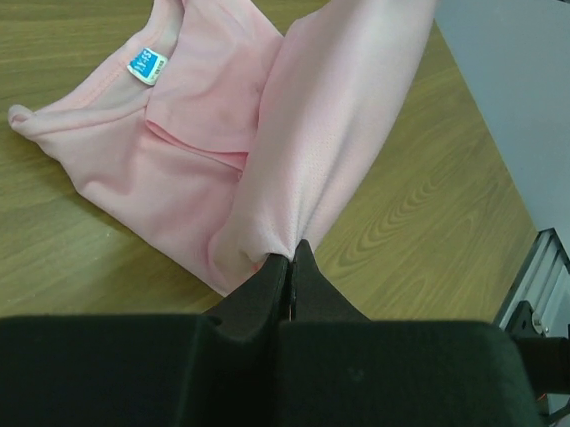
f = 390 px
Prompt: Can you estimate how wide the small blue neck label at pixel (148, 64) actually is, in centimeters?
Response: 1.9 cm

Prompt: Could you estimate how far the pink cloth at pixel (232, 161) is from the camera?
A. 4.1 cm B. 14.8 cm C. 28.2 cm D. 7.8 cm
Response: C

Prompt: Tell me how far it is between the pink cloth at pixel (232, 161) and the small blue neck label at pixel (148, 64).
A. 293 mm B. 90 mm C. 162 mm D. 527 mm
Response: B

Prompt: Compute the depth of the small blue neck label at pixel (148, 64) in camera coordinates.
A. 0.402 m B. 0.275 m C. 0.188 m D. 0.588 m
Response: B

